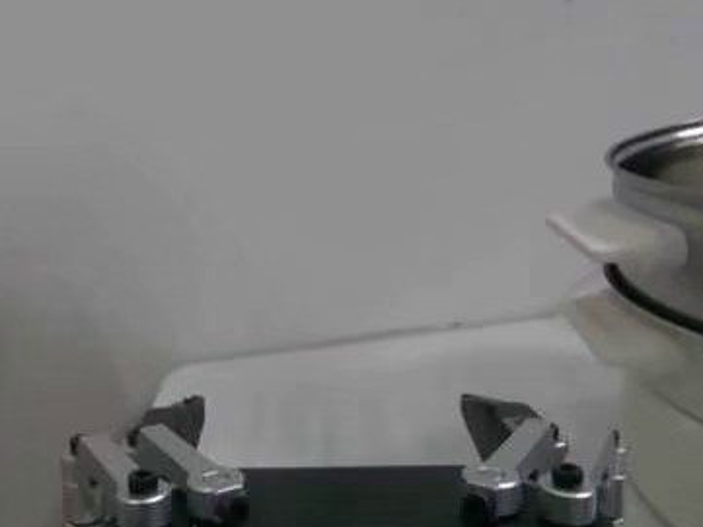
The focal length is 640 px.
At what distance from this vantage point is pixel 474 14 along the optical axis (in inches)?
24.49

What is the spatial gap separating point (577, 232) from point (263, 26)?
0.39 m

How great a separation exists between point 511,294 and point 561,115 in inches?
7.71

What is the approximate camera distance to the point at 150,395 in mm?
731

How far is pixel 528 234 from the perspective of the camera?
2.291 feet

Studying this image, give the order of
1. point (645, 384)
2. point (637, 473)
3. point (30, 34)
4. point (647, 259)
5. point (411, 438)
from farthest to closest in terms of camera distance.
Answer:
point (30, 34), point (411, 438), point (637, 473), point (645, 384), point (647, 259)

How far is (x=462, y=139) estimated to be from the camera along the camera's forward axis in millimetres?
660

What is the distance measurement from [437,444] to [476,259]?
0.802 feet

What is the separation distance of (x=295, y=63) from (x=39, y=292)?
374 mm

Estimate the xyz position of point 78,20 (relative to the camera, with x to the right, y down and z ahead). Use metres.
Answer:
(-0.266, -0.237, 0.599)

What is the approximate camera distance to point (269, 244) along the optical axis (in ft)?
2.24

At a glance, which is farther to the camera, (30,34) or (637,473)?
(30,34)

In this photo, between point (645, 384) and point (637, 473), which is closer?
point (645, 384)

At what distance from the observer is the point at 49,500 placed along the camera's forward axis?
2.519ft

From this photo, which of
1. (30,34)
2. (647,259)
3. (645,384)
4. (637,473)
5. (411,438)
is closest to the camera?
(647,259)

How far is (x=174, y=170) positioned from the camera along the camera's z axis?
2.135ft

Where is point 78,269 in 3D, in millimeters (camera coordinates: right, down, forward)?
(-299, 6, 678)

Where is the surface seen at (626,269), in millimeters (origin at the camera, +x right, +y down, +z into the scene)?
(164, 3, 397)

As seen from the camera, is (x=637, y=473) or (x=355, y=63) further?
(x=355, y=63)

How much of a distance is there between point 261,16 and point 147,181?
20.4 cm

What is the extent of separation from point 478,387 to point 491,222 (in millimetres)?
185

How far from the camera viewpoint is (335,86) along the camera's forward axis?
635 millimetres

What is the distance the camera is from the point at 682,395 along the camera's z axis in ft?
1.17
